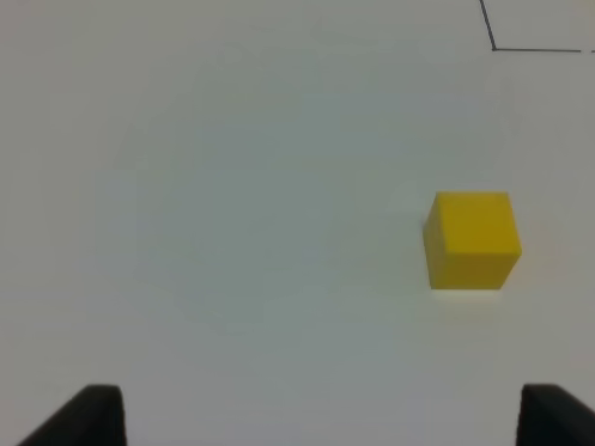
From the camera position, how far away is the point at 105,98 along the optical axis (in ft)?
1.497

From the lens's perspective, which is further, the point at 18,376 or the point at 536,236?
the point at 536,236

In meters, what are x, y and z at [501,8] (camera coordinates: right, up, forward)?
(0.150, 0.158, 0.540)

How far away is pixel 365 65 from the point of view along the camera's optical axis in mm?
493

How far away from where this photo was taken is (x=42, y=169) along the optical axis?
0.418 m

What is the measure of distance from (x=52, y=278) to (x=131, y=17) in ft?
0.704

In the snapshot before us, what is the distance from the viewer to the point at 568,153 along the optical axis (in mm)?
456

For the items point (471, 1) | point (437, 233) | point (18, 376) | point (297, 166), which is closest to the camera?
point (18, 376)

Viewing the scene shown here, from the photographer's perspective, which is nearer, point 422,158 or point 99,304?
point 99,304

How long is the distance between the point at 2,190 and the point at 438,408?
0.260 metres

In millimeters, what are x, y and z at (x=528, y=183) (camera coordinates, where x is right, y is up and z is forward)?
(139, 24, 438)

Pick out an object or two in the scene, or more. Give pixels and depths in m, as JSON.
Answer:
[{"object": "yellow cube", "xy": [472, 239], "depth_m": 0.366}, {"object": "drawn rectangle", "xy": [495, 49], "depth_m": 0.512}]

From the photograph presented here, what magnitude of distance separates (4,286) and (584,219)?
321 millimetres

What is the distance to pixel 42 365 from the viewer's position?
343 mm

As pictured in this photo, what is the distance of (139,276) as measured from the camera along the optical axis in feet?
1.239

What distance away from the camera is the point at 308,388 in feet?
1.134

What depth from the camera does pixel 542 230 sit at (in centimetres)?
41.6

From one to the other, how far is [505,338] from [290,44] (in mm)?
249
